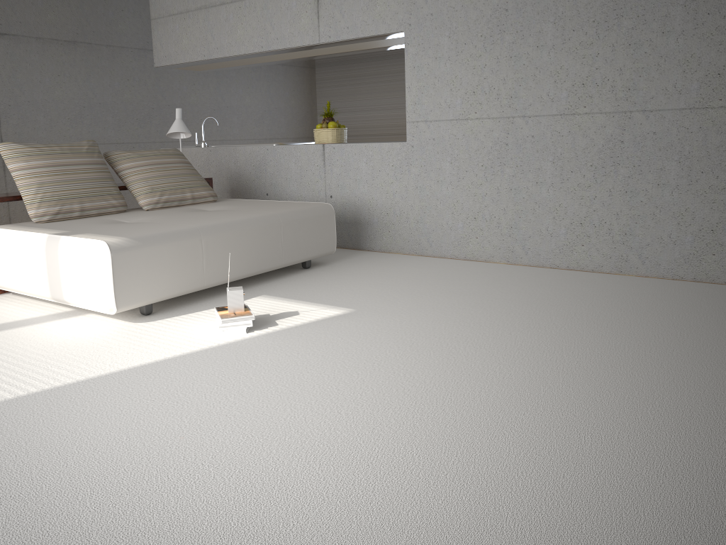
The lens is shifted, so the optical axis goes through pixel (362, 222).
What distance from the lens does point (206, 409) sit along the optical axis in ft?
8.30

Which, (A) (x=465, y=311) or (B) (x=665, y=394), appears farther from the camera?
(A) (x=465, y=311)

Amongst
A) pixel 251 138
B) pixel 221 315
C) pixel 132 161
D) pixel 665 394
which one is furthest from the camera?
pixel 251 138

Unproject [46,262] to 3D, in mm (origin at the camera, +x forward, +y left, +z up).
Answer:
(3986, 2013, -254)

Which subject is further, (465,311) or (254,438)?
(465,311)

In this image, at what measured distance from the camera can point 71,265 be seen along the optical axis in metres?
3.82

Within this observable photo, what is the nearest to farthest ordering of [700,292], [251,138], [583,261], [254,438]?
[254,438]
[700,292]
[583,261]
[251,138]

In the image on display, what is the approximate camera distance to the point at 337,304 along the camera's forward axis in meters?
4.07

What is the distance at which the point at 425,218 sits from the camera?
5.54m

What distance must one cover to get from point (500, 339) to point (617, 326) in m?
0.69

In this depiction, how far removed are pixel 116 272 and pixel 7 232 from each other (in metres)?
1.20

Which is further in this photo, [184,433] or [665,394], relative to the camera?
[665,394]

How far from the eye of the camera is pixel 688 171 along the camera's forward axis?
4.30 meters

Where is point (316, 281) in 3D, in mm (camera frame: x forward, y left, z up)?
(4736, 351, -446)

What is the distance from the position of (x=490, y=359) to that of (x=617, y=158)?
2286mm

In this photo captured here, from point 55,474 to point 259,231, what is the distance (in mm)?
2655

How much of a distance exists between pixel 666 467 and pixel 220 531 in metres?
1.38

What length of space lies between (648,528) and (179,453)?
149 cm

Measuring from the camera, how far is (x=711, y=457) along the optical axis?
2.04 meters

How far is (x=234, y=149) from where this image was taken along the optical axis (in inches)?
268

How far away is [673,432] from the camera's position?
2.21 m

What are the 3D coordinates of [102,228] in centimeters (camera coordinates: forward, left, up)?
(421, 175, -4)

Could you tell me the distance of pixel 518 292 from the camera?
166 inches
